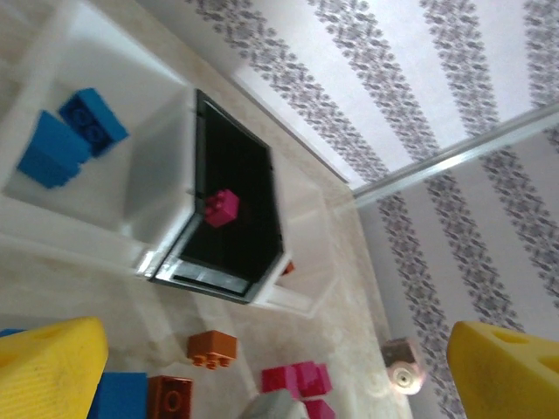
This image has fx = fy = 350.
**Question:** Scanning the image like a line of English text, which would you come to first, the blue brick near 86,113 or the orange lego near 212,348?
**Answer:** the blue brick

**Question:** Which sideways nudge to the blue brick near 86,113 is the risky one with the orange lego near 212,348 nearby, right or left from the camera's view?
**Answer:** right

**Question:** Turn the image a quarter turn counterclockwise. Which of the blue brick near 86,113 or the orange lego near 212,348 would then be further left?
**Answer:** the blue brick

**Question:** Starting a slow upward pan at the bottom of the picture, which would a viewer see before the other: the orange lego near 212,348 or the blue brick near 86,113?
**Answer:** the orange lego

